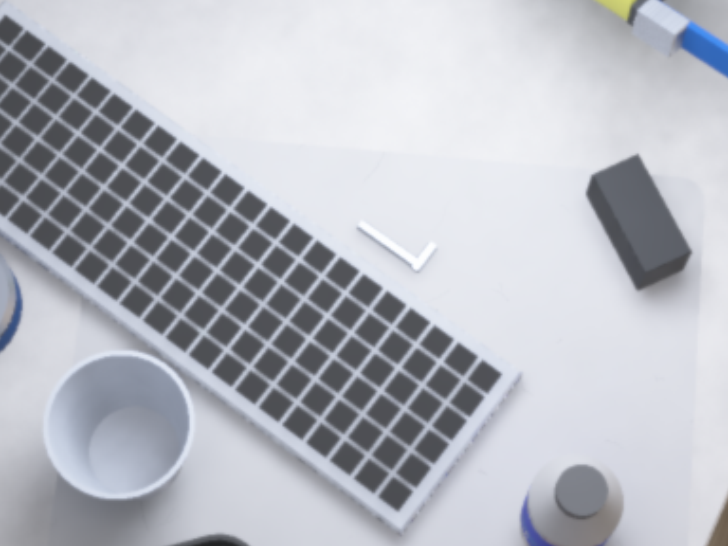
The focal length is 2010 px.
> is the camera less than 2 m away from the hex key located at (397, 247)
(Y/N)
Y
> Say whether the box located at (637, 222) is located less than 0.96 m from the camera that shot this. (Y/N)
N
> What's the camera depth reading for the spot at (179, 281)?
It's roughly 1.30 m from the lens.
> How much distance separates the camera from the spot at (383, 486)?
About 1.27 m from the camera.
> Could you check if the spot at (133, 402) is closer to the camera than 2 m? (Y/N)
Y
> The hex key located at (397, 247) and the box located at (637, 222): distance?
It's about 0.16 m.
